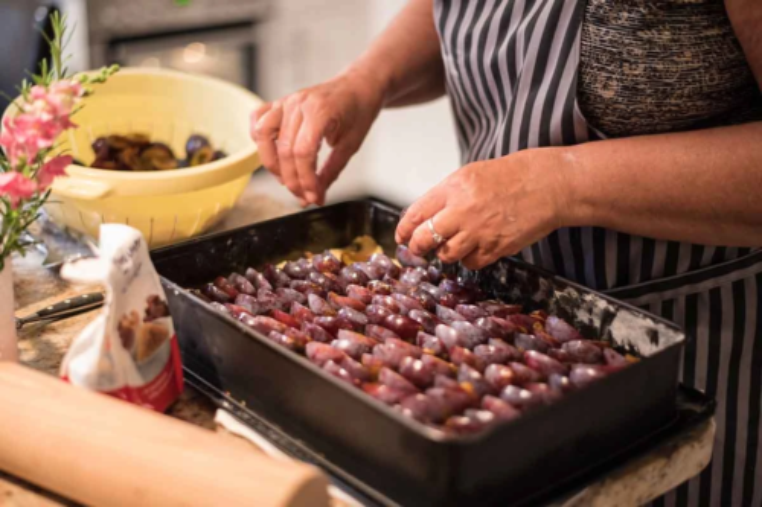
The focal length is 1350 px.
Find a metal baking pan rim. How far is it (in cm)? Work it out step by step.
Pixel: (381, 405)
Endpoints: (162, 277), (678, 346)
Apparent span = √((678 - 162)² + (346 - 277)²) = 521 px
Real span ≈ 38.4 cm
Distance = focal length × real span / apparent span = 1350 × 38.4 / 521 = 99.5 cm
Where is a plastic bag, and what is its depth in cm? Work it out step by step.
Pixel: (125, 326)
Endpoints: (112, 224), (136, 404)
Apparent span = √((136 - 112)² + (404 - 224)²) = 182 px
Real span ≈ 15.2 cm
Distance = focal length × real span / apparent span = 1350 × 15.2 / 182 = 112.7 cm
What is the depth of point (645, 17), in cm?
125.7
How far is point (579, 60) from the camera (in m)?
1.30
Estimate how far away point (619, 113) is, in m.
1.30
